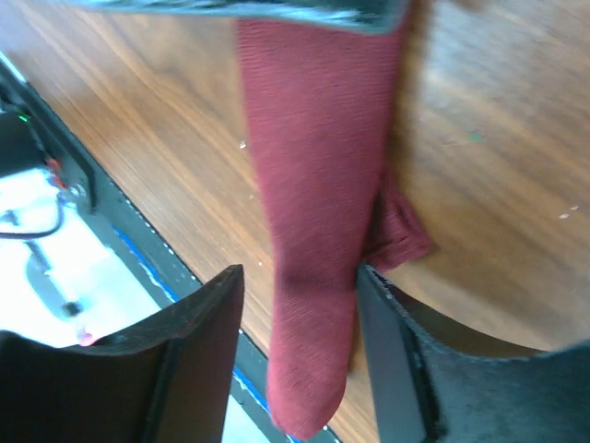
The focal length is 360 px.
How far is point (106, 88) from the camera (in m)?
0.266
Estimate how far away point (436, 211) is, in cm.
13.9
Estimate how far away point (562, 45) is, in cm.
9.4
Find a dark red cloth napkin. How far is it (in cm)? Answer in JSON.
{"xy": [320, 85], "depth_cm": 12.1}
